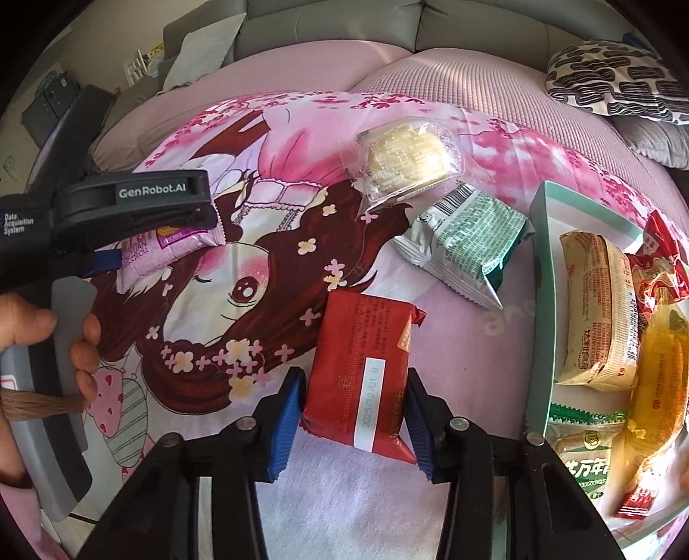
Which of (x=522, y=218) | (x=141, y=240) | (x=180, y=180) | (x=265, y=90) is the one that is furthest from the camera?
(x=265, y=90)

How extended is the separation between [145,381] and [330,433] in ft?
0.46

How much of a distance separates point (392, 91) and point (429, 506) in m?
0.46

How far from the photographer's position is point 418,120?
0.15 m

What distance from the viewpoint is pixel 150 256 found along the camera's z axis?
0.528ft

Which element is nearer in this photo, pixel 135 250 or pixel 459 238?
pixel 459 238

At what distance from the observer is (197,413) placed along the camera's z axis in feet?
0.42

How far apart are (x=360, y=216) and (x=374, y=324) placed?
8.8 cm

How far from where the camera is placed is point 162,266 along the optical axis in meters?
0.18

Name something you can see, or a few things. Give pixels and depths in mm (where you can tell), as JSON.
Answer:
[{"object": "red snack packet", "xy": [364, 378], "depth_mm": 107}, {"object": "green tray", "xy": [543, 275], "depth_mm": 119}, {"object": "green-white packet", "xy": [467, 243], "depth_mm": 124}, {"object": "patterned cushion", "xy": [615, 82]}, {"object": "clear-wrapped yellow cake", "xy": [406, 161]}]

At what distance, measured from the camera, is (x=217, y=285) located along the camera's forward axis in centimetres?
16.7

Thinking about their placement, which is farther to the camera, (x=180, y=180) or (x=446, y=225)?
(x=446, y=225)

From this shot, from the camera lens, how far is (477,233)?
127 millimetres

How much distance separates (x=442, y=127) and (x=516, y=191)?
0.08m

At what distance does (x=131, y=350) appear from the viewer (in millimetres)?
152

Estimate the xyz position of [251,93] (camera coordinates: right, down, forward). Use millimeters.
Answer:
(-196, -422, 379)

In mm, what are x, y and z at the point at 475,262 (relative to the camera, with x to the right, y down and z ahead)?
(62, -21, 120)

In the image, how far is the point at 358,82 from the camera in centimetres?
38.6
